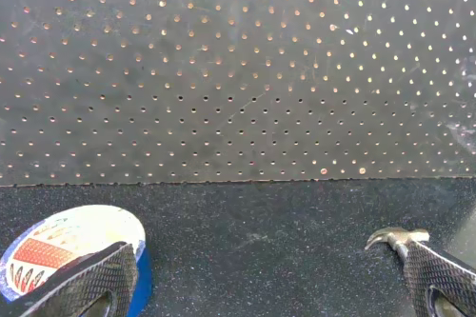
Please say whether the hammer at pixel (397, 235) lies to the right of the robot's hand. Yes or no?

Yes

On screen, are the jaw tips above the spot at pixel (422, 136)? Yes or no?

No.

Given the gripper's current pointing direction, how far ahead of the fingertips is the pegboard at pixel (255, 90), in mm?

About 246 millimetres.

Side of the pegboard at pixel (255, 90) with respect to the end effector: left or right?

The pegboard at pixel (255, 90)? left.

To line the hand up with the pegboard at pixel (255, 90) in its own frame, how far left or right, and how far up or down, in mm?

Go 21 millimetres to the left and 27 millimetres down.

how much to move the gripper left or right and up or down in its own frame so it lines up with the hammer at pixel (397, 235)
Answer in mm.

The alignment correction needed for the hammer at pixel (397, 235) in the end effector's frame is 121 millimetres to the right and 145 millimetres down.

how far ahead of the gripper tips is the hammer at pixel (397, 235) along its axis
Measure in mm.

The hammer at pixel (397, 235) is 158 millimetres ahead.

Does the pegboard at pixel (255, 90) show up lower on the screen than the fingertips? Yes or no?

No.

